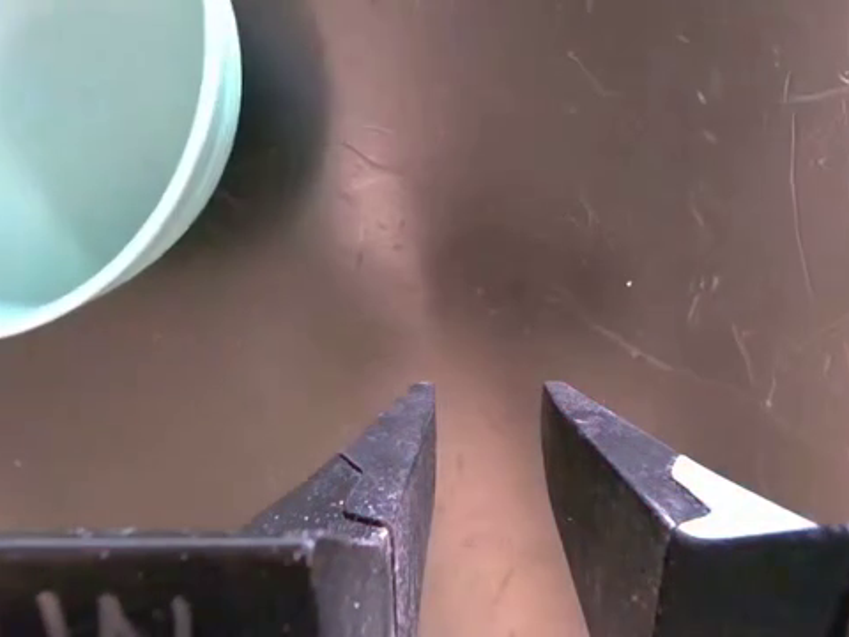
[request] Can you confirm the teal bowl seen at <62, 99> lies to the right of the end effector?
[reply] no
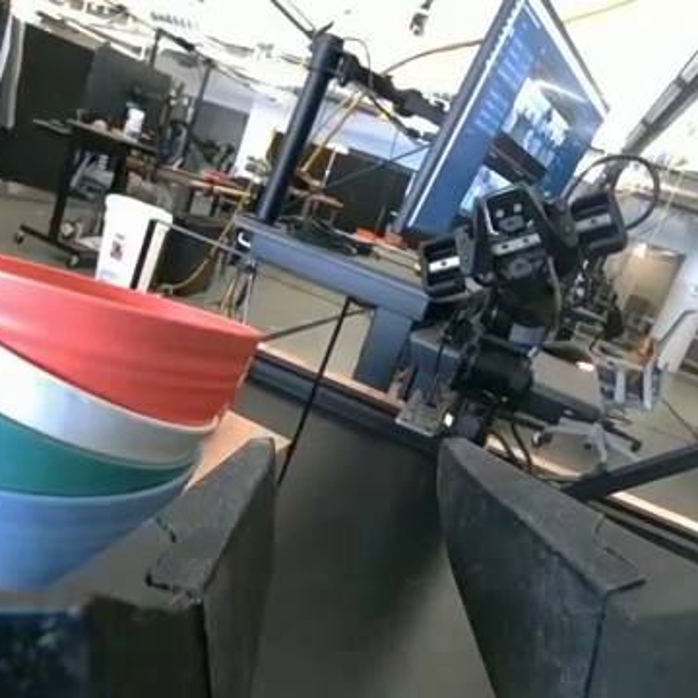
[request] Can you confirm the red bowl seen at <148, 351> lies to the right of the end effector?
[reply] no
